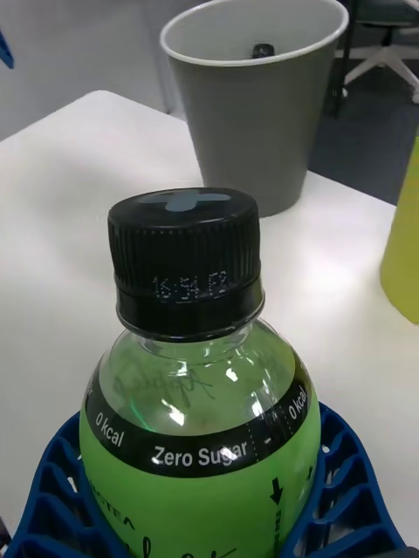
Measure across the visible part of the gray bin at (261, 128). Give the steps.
Physical size ≈ 17.7 cm
Edge pixels: (175, 73), (319, 113)
Size in the image = √((319 − 175)² + (113 − 73)²) = 149 px
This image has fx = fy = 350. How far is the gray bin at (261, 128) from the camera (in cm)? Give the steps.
Distance = focal length × physical size ÷ size in the image = 350 × 17.7 ÷ 149 = 41.6 cm
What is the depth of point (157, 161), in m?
0.64
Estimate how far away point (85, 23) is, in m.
1.52
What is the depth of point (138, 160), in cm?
64.8
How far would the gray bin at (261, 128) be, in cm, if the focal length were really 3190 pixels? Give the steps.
Distance = focal length × physical size ÷ size in the image = 3190 × 17.7 ÷ 149 = 378.9 cm
